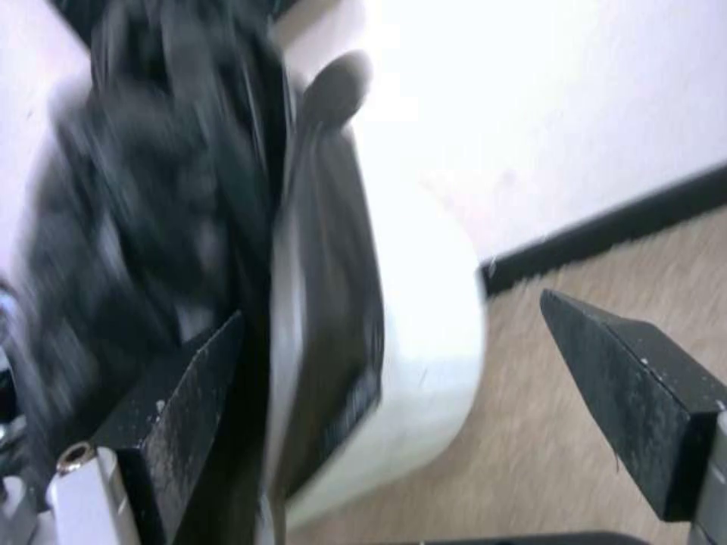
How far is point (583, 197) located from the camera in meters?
0.539

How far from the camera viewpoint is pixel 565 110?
0.473 metres

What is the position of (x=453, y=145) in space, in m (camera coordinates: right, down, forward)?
(0.125, -0.135, 0.506)

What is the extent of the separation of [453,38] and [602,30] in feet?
0.561

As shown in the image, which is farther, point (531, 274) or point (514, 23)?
point (531, 274)

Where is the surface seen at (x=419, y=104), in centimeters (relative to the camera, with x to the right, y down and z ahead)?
(7.4, -16.7, 47.8)

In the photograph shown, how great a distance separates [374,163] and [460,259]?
19.6 cm

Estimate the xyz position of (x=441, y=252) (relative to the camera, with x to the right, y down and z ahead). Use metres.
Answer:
(0.130, -0.030, 0.606)

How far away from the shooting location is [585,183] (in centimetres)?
52.7

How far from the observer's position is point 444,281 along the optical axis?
0.639 metres

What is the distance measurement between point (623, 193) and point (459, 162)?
250 millimetres

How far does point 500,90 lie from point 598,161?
0.171 m

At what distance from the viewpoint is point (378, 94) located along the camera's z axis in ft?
1.551

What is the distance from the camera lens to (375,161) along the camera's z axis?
1.720 feet

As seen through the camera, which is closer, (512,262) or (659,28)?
(659,28)

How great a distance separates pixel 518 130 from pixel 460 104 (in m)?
0.085

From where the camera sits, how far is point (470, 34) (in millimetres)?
429

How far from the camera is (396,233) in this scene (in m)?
0.590

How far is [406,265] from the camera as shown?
0.623 meters

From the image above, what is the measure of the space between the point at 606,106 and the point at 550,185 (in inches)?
3.94
